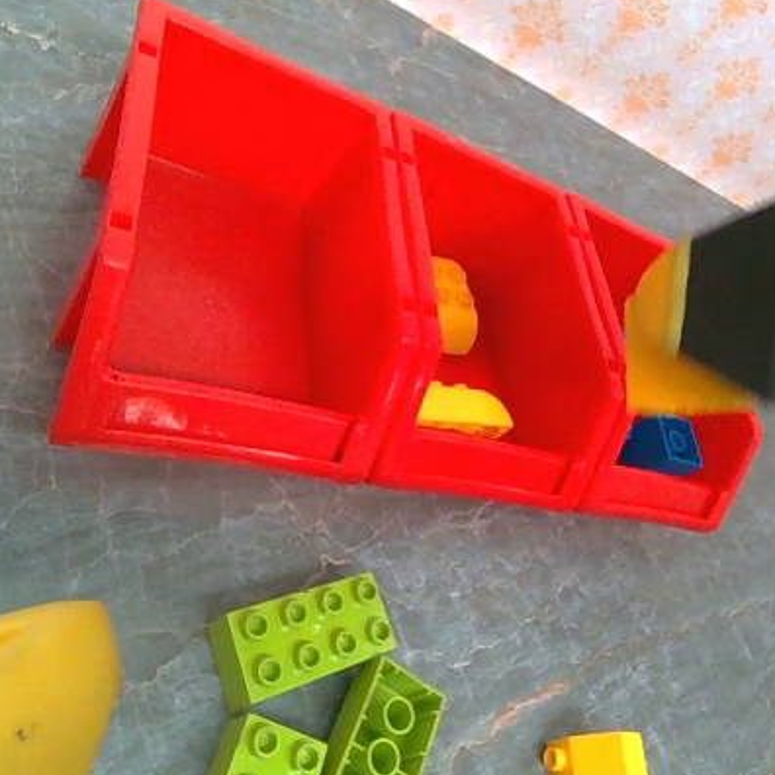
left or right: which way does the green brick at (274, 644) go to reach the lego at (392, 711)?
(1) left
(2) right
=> 2
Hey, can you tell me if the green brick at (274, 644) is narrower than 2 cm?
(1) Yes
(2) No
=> 2
